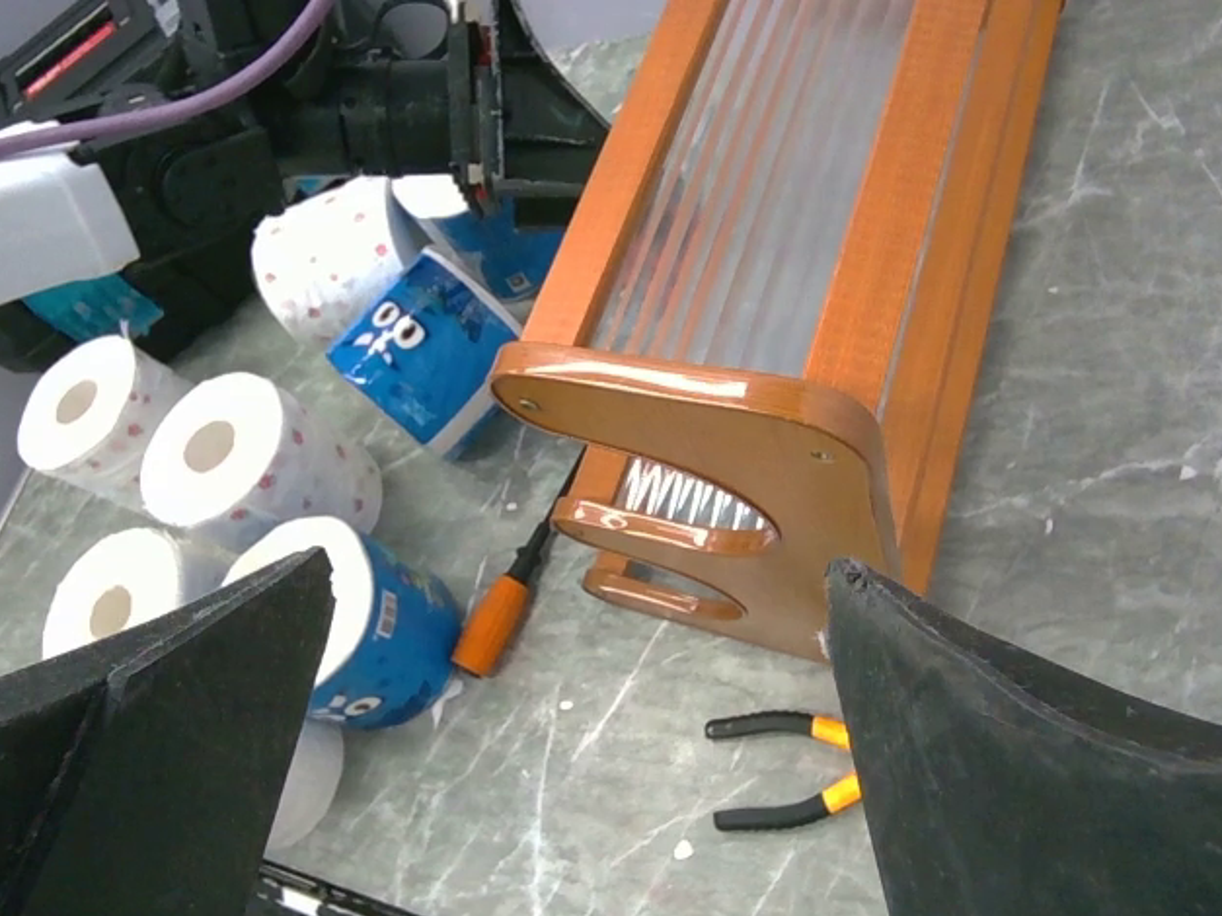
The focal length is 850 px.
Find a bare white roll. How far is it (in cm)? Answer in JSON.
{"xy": [104, 398], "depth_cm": 60.1}
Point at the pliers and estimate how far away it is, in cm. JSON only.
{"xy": [768, 722], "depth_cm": 45.7}
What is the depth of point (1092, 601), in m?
0.434
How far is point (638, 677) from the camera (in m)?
0.501
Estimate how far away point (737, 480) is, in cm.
24.3
